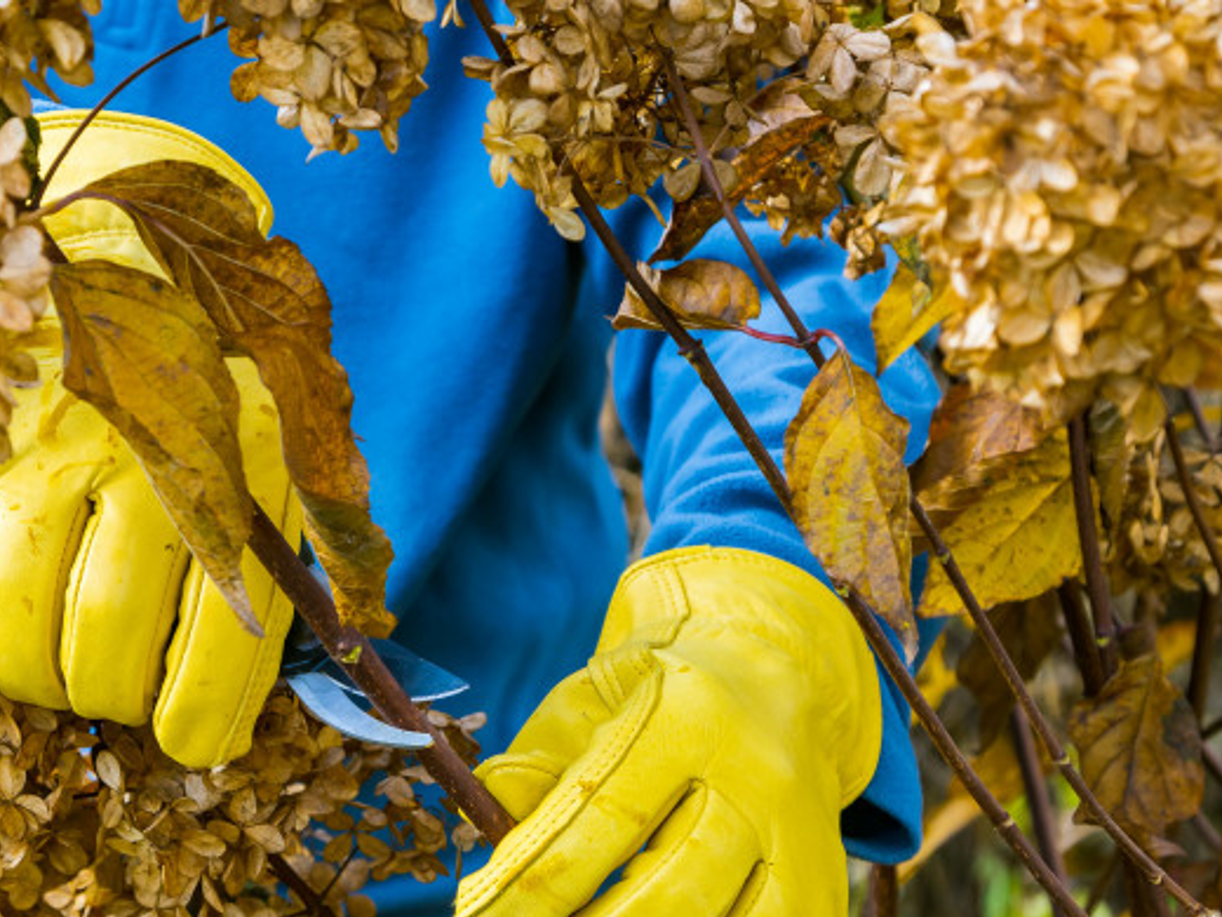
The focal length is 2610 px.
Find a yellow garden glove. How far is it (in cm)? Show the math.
Position in the image: (111, 530)
Edge pixels: (102, 114), (128, 723)
Apparent span = √((128 - 102)² + (723 - 114)²) = 610 px
Physical span ≈ 18.3 cm
Depth = focal length × physical span / apparent span = 2610 × 18.3 / 610 = 78.3 cm
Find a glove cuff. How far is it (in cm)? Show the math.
Position in the image: (769, 621)
Edge pixels: (645, 558), (882, 708)
Apparent span = √((882 - 645)² + (708 - 558)²) = 280 px
Physical span ≈ 9.6 cm
Depth = focal length × physical span / apparent span = 2610 × 9.6 / 280 = 89.5 cm
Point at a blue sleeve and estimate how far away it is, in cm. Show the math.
Position in the image: (729, 478)
Edge pixels: (710, 236), (882, 857)
Apparent span = √((882 - 710)² + (857 - 236)²) = 644 px
Physical span ≈ 24.0 cm
Depth = focal length × physical span / apparent span = 2610 × 24.0 / 644 = 97.3 cm
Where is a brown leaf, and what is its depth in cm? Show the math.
Position in the image: (280, 349)
Edge pixels: (172, 161), (388, 631)
Apparent span = √((388 - 172)² + (631 - 161)²) = 517 px
Physical span ≈ 13.8 cm
Depth = focal length × physical span / apparent span = 2610 × 13.8 / 517 = 69.7 cm
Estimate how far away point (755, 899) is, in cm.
80.9
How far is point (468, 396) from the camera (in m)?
1.065
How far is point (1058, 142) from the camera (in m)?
0.596
